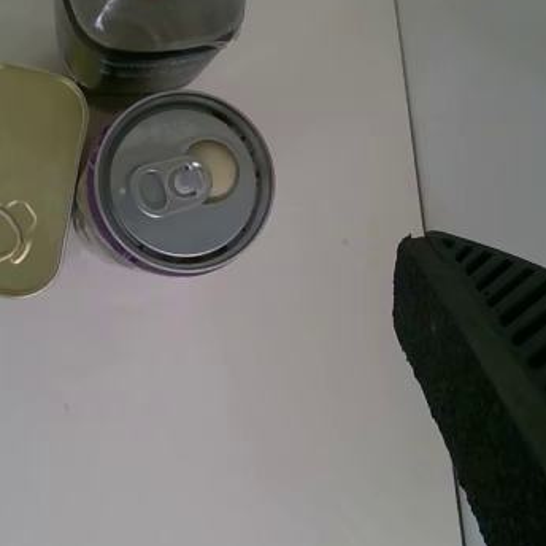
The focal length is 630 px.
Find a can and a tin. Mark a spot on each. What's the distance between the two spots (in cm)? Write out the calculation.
Can: pixel (175, 181), depth ≈ 18.5 cm
Tin: pixel (7, 196), depth ≈ 27.1 cm
Offset in the image plane ≈ 8.1 cm
Depth offset = 27.1 - 18.5 = 8.6 cm
Total distance = sqrt(offset in the image plane^2 + depth offset^2) = sqrt(8.1^2 + 8.6^2) = 11.8 cm
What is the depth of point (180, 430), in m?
0.329
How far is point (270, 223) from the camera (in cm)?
35.2
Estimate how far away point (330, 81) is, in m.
0.369
